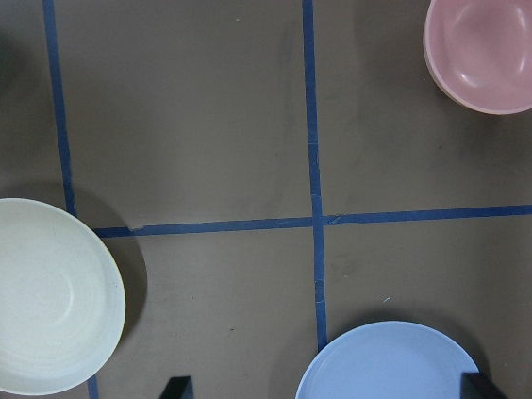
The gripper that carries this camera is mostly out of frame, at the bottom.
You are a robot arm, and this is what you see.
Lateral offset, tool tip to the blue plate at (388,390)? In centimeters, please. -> Right 9.0 centimeters
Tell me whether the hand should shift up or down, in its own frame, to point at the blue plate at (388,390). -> Down
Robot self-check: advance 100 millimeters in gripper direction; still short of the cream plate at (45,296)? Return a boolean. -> True
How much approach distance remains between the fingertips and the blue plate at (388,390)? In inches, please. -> 11.5 inches
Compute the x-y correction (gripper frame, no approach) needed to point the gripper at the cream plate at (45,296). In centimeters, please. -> Left 26.4 centimeters, down 4.6 centimeters
